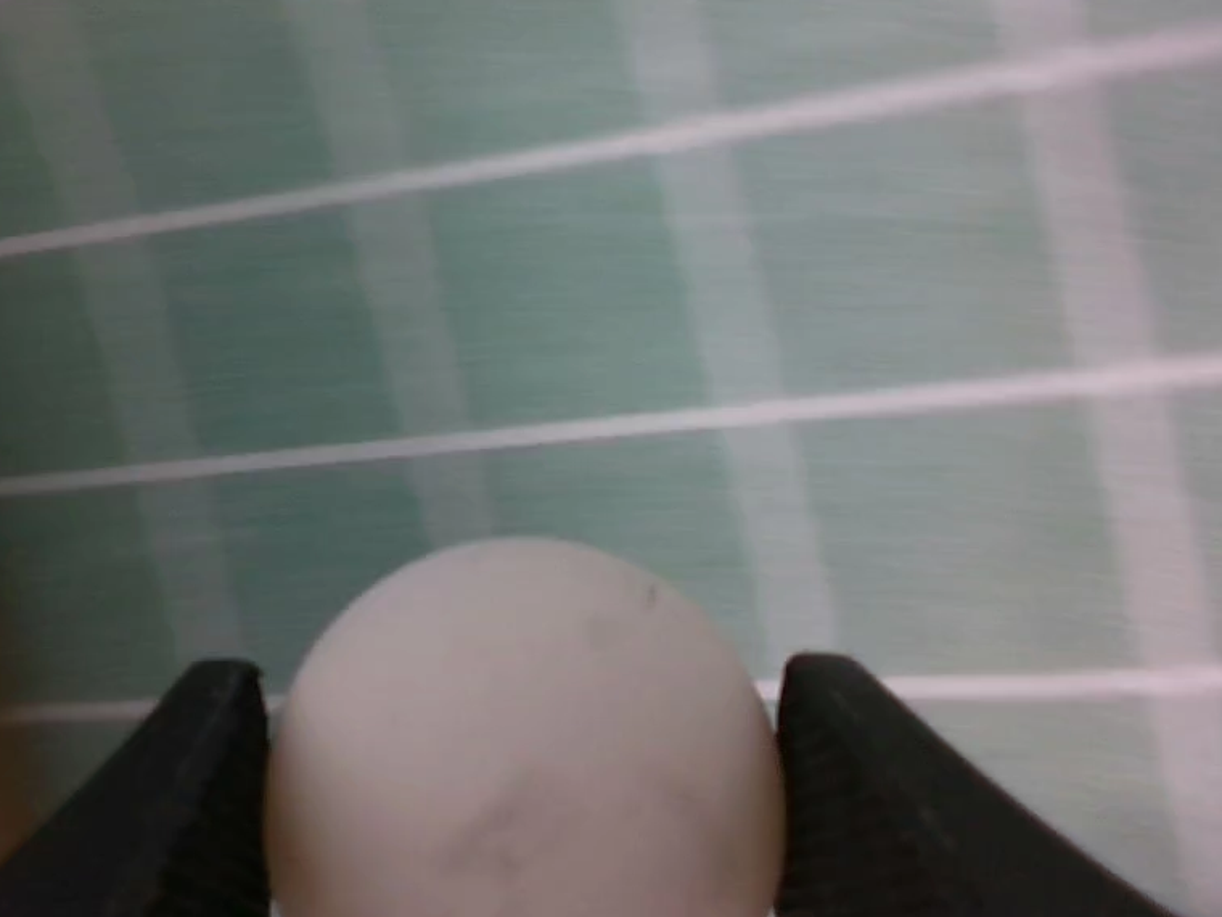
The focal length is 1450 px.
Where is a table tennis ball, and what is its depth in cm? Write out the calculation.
Location: (528, 777)
Edge pixels: (274, 741), (772, 741)
Size in the image = 772 - 274 = 498 px
True size: about 3.5 cm
Distance from the camera = focal length * true size / size in the image = 1450 * 3.5 / 498 = 10.2 cm
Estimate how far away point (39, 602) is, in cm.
24.9
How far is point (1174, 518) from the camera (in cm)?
18.9
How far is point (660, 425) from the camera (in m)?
0.210
